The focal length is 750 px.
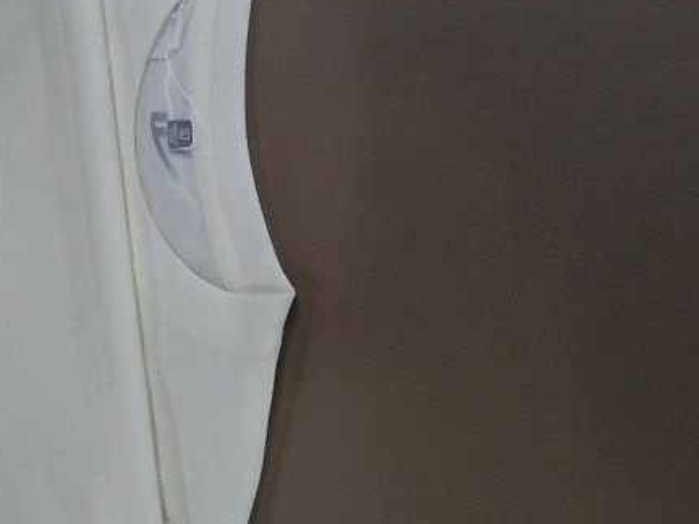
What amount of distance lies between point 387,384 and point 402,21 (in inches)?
5.97

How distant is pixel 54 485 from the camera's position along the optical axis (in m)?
0.37

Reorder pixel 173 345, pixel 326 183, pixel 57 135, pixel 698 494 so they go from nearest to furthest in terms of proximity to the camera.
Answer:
pixel 698 494, pixel 326 183, pixel 173 345, pixel 57 135

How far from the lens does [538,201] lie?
291mm

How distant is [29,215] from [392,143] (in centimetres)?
19.9

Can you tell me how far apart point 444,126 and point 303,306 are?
96 mm

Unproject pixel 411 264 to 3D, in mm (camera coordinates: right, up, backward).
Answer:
(26, -1, -308)

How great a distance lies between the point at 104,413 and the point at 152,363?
0.121 feet

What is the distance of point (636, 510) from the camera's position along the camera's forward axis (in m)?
0.27

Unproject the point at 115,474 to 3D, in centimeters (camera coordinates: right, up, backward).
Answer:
(-11.2, -10.2, -35.3)

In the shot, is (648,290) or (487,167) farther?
(487,167)

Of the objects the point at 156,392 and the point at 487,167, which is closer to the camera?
the point at 487,167

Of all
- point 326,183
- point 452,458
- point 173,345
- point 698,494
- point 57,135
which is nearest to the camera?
point 698,494

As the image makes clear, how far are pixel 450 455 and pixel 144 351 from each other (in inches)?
6.04

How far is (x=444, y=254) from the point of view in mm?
303

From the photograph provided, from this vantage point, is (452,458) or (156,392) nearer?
(452,458)

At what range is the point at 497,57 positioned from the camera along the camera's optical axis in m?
0.30

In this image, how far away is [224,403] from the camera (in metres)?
0.33

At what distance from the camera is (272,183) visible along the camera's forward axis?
1.101ft

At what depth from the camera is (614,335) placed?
276 mm

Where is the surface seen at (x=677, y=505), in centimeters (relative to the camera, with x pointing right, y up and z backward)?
(11.6, -8.6, -26.3)

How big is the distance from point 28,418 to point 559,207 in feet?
0.91

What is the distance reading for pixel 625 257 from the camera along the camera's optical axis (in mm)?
277
